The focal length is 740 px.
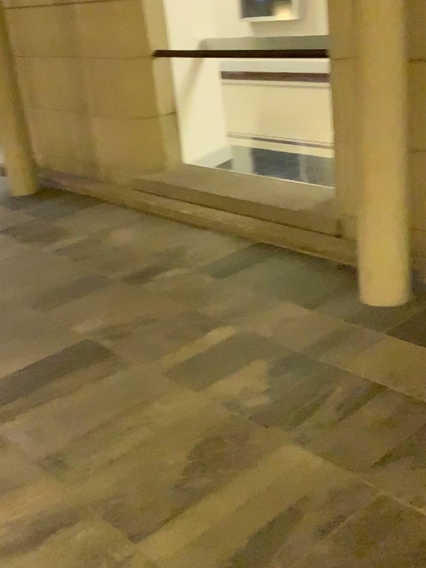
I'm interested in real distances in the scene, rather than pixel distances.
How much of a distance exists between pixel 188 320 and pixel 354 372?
84cm

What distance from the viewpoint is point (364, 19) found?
270 centimetres

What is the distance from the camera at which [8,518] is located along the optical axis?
216cm

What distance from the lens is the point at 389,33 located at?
272cm

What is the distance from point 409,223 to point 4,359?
194 cm

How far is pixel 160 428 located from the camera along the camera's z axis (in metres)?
2.50

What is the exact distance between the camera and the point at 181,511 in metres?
2.10

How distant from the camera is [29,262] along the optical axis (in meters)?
4.15

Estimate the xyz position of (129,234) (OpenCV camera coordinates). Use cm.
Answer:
(-50, -30, 443)

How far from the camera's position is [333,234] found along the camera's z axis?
3859mm

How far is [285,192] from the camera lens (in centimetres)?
436

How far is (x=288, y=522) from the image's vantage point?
79.4 inches

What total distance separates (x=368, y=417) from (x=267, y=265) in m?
1.45

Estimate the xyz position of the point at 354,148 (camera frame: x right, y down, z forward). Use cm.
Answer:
(60, -58, 310)

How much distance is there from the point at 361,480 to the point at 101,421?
0.92m

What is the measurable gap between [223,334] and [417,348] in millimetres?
779

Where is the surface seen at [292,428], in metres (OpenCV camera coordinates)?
(0.26, 0.47, 2.42)
